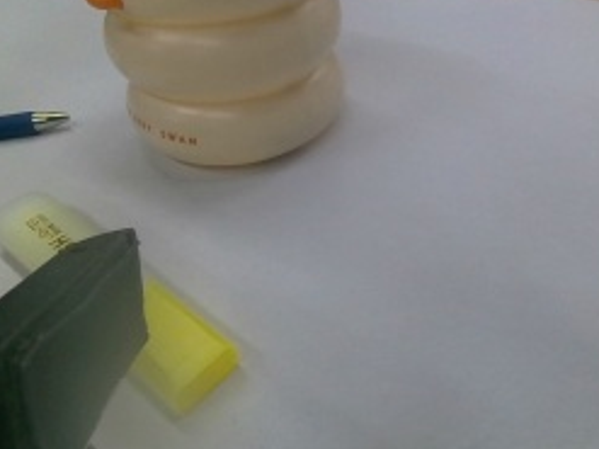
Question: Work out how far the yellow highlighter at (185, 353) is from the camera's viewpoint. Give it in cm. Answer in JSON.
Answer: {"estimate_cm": 15.1}

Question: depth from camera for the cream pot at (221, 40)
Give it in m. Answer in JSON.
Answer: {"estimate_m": 0.194}

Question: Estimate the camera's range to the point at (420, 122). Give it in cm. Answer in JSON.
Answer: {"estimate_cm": 25.1}

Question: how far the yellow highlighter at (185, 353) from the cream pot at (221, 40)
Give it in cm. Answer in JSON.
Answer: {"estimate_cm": 11.2}

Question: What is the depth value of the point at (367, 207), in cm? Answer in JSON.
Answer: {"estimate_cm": 20.9}

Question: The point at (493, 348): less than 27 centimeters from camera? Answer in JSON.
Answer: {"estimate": true}

